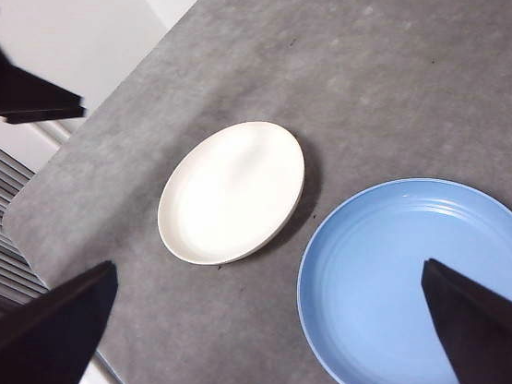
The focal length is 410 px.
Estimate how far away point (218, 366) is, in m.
0.401
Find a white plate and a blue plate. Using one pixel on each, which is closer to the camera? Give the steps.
White plate: at (232, 193), depth ~ 51.9 cm
Blue plate: at (363, 310), depth ~ 36.5 cm
Depths: 36.5 < 51.9
Closer to the camera: blue plate
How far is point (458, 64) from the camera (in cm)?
48.2
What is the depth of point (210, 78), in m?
0.692
